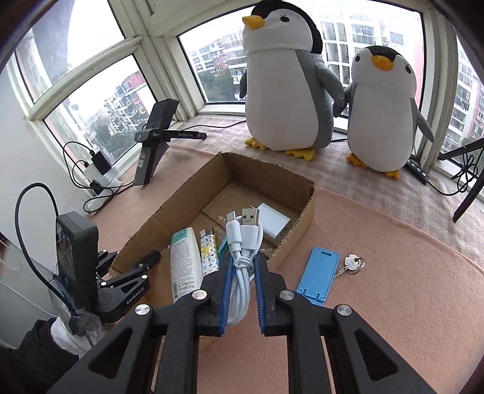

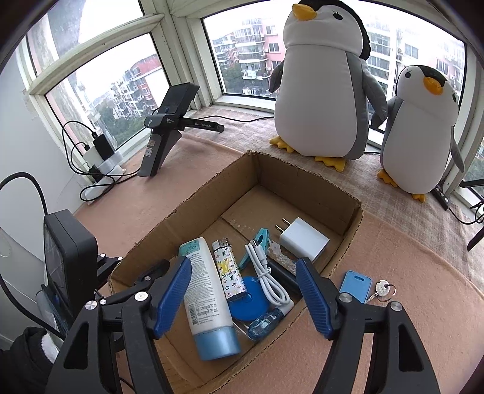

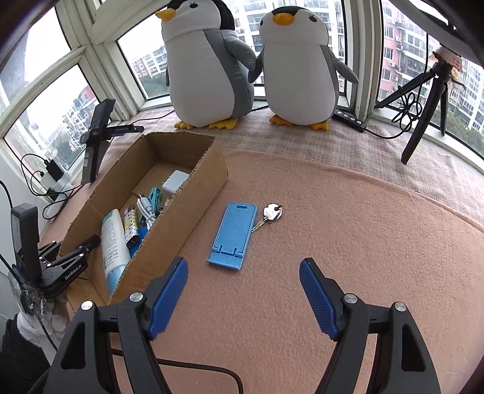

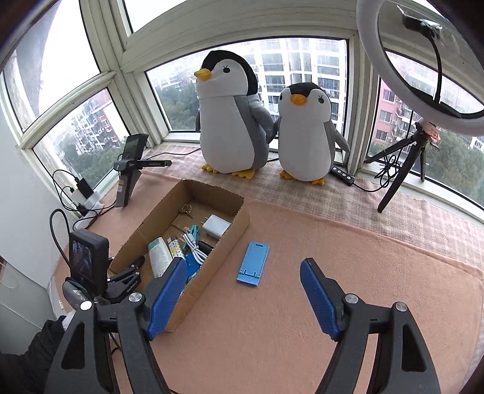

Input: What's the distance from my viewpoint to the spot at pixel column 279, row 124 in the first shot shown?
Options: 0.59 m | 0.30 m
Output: 0.30 m
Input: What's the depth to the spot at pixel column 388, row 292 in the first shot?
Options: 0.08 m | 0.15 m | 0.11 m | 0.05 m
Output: 0.15 m
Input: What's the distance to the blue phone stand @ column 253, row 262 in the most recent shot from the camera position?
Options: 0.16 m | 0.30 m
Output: 0.30 m
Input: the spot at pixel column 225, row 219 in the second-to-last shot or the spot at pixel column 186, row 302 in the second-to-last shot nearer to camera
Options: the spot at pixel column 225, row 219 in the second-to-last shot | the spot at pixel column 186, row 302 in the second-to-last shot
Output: the spot at pixel column 186, row 302 in the second-to-last shot
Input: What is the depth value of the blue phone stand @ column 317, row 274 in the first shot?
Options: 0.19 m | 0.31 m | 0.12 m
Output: 0.19 m
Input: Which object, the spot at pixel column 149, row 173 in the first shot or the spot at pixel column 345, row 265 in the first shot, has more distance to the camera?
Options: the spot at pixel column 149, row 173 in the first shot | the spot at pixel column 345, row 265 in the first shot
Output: the spot at pixel column 149, row 173 in the first shot
